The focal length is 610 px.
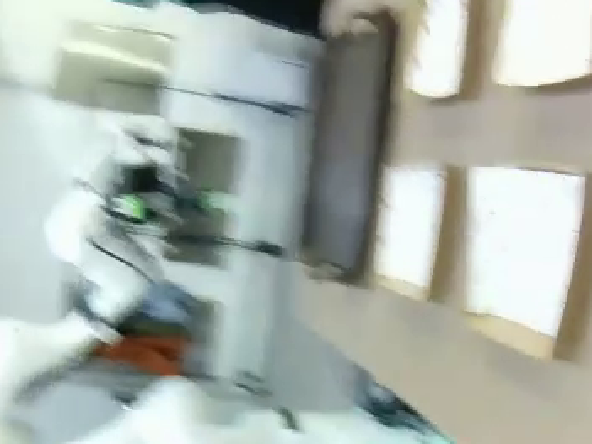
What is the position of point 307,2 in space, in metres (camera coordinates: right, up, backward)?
(0.061, 1.063, -2.842)

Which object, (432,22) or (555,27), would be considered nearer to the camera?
(555,27)

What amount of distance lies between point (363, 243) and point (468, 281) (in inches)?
10.02

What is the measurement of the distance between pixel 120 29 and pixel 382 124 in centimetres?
368.1

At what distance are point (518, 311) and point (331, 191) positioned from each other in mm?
500

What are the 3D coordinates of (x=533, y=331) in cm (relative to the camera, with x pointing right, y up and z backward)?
(19.4, -8.5, -46.7)

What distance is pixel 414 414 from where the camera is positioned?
2.911ft

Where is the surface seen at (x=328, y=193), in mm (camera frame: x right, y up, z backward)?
(51, 47, -981)

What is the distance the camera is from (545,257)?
46.3 centimetres

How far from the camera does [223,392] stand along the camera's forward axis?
4302 mm

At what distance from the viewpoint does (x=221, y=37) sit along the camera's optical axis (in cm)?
418.2

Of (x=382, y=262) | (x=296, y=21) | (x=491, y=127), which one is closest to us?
(x=491, y=127)

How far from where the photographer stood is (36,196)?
393.3 centimetres

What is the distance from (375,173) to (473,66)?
24.0 cm

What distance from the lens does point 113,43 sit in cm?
401.4

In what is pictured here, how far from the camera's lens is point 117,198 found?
2.588 feet

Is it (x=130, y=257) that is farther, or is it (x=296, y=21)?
(x=296, y=21)

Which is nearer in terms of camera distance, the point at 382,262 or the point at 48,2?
the point at 382,262

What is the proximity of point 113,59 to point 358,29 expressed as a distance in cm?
347.7

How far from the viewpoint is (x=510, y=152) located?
53.5cm

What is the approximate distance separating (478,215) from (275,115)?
152.55 inches

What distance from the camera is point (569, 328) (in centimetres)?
42.8

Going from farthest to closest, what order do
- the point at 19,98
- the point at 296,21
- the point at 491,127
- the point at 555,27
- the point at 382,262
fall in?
the point at 19,98, the point at 296,21, the point at 382,262, the point at 491,127, the point at 555,27
